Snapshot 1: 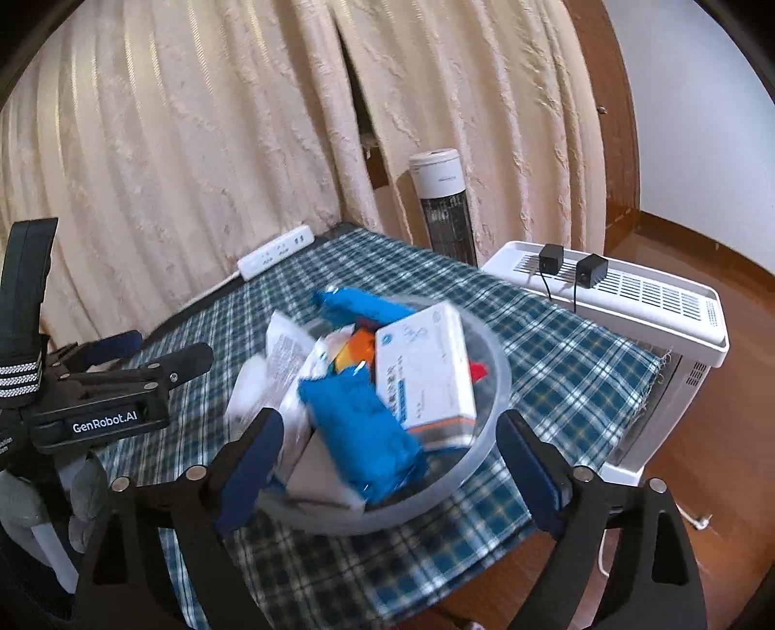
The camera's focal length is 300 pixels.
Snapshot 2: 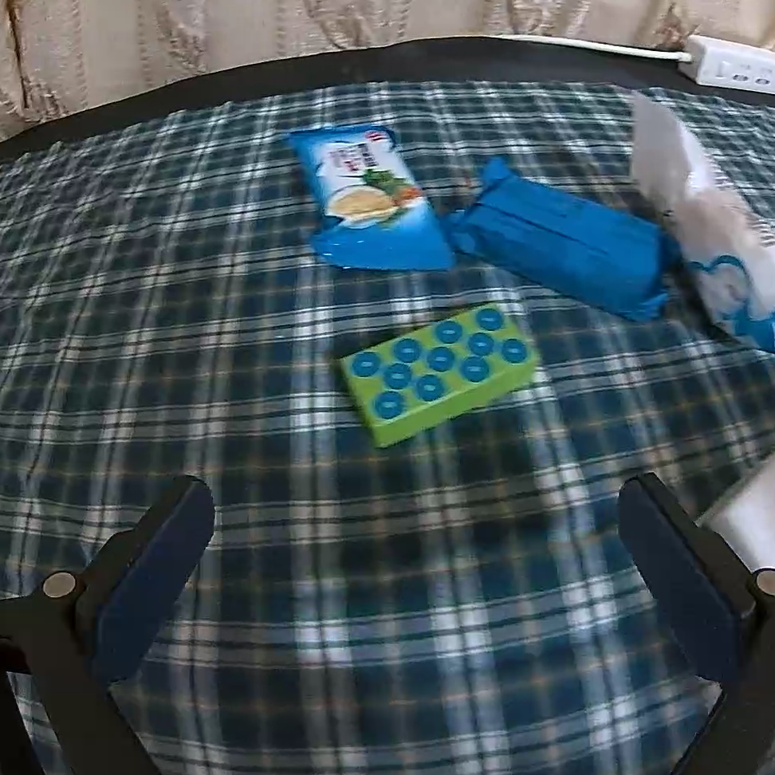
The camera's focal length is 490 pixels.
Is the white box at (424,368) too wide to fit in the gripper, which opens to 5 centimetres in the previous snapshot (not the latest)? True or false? True
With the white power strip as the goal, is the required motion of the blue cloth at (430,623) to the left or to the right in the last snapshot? Right
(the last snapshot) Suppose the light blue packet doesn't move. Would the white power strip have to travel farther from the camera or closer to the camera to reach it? Closer
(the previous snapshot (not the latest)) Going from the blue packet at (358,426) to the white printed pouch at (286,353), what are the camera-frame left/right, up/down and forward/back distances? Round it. Left 6 centimetres, up 4 centimetres, forward 5 centimetres
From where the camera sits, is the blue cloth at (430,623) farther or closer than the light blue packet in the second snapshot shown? Closer
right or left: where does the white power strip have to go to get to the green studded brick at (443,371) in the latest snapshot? Left
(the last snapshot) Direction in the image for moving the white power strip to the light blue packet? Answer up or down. Down
